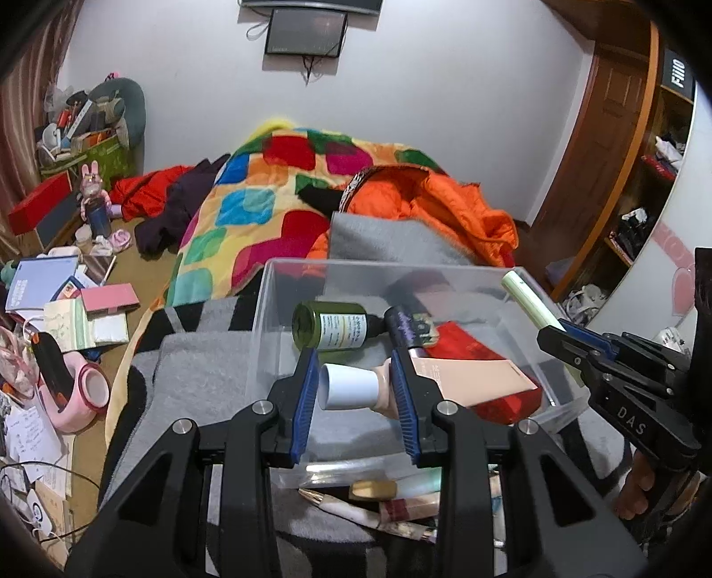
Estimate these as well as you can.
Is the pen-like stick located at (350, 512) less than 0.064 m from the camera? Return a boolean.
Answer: False
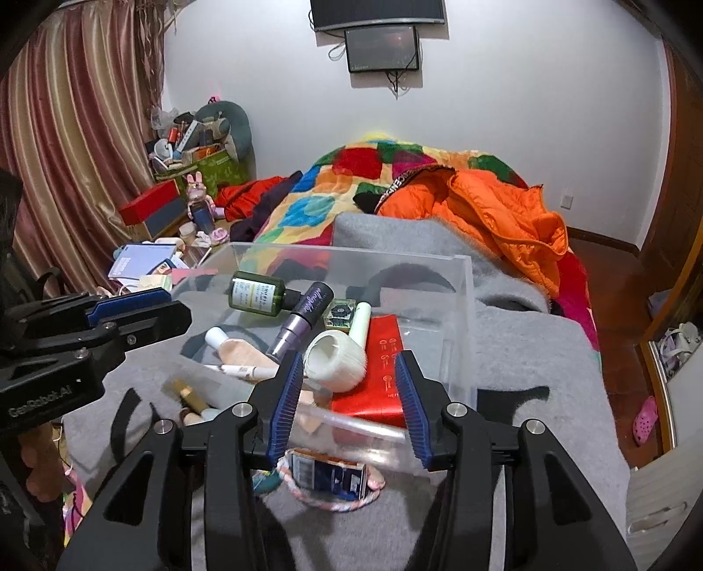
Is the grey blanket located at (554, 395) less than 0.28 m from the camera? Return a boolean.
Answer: True
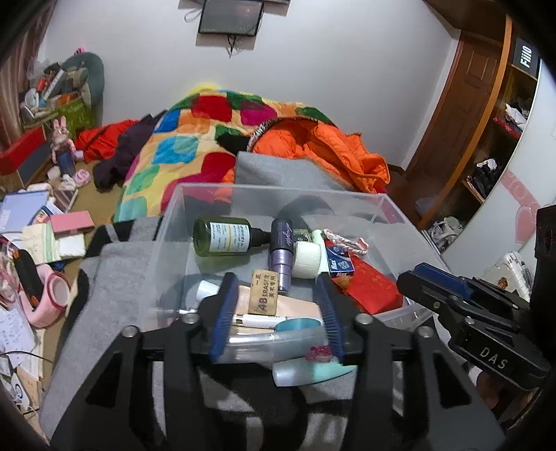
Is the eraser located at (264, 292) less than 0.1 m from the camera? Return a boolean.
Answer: False
